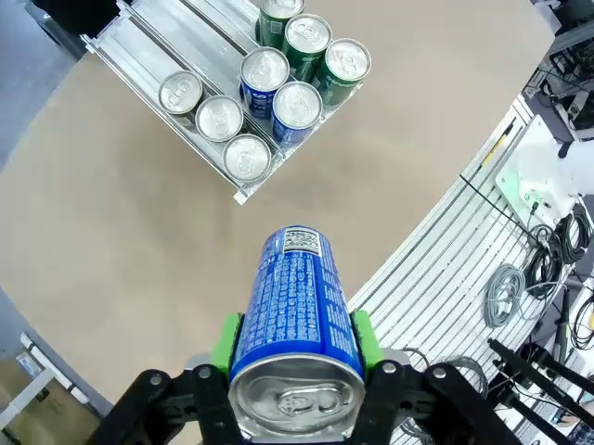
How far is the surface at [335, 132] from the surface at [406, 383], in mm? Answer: approx. 429 mm
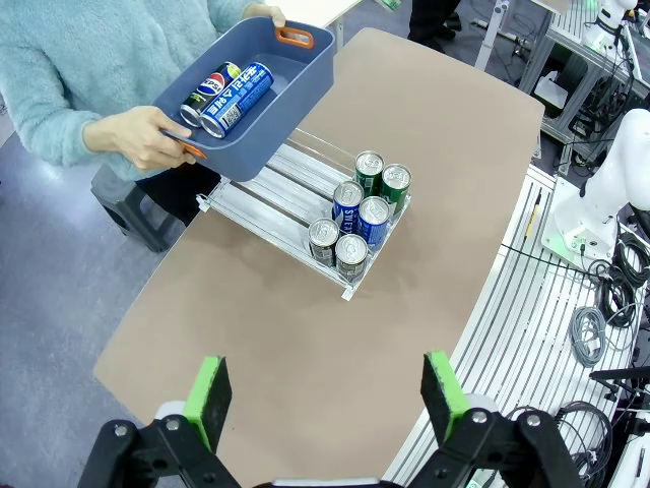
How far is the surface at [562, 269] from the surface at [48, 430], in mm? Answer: approx. 2336 mm
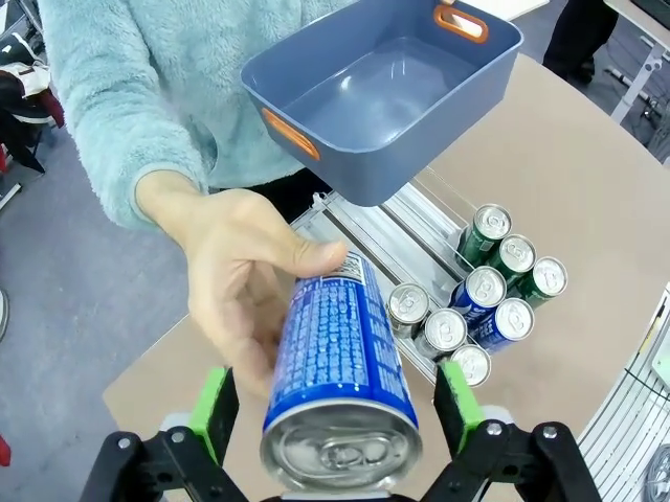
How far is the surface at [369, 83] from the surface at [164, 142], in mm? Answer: approx. 270 mm
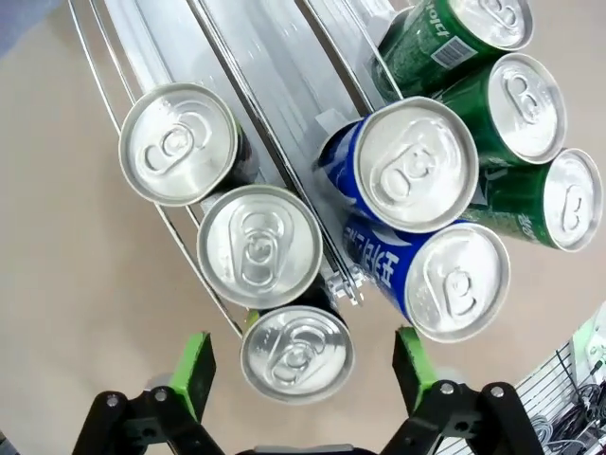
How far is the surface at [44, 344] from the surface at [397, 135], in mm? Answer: approx. 366 mm
